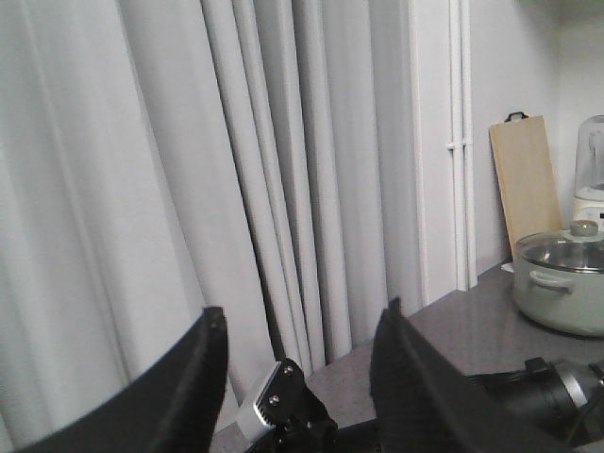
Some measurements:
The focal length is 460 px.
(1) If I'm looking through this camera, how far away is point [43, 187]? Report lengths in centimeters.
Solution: 54.1 cm
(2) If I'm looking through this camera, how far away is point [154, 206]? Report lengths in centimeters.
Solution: 60.0 cm
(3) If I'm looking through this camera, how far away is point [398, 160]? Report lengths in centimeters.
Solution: 96.7 cm
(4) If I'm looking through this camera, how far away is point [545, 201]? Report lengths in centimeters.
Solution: 129.7 cm
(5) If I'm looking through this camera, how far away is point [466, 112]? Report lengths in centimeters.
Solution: 105.7 cm
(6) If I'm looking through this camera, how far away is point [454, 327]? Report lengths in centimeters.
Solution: 94.3 cm
